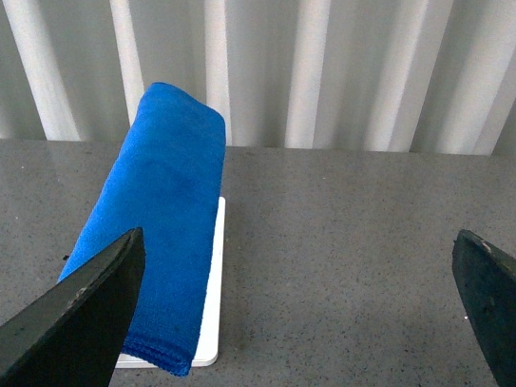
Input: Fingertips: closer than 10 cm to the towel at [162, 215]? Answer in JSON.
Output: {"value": false}
